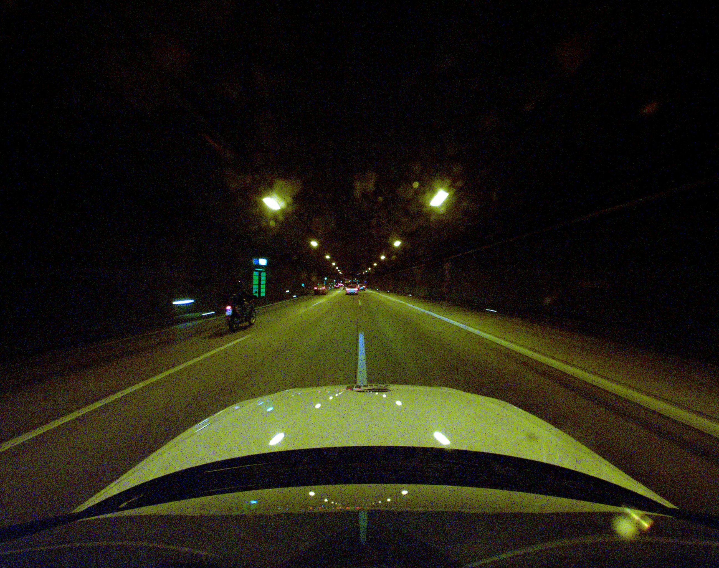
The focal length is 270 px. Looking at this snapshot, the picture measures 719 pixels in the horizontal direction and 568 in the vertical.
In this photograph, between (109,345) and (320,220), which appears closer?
(109,345)

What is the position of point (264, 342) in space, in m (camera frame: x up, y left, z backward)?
(-1.60, 2.70, -7.27)

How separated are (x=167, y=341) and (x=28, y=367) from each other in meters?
2.56

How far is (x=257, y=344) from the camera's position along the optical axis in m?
7.07

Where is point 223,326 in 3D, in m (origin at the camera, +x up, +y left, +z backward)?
(-1.32, 4.23, -8.11)

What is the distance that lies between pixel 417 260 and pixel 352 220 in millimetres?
17602

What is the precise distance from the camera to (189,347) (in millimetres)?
6942

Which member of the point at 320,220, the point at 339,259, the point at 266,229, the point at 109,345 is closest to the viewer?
the point at 109,345

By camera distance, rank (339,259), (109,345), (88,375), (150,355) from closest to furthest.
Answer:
(88,375) < (150,355) < (109,345) < (339,259)

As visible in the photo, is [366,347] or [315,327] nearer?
[366,347]

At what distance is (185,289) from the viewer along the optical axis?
1329cm

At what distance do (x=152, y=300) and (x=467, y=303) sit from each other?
1688 cm

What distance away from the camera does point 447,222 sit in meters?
14.9

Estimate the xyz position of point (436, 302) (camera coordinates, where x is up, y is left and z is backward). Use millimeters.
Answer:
(-1528, -5501, -20625)

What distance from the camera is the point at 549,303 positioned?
10.6 meters

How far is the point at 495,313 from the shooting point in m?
12.8

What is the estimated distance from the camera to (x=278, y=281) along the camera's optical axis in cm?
2918

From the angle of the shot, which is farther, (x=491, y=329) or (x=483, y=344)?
(x=491, y=329)

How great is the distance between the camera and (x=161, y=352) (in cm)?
638

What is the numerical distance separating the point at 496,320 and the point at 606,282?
3.49 m

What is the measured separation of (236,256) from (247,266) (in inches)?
84.5

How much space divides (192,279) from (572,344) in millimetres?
15779

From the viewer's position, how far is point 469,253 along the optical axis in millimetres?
18458
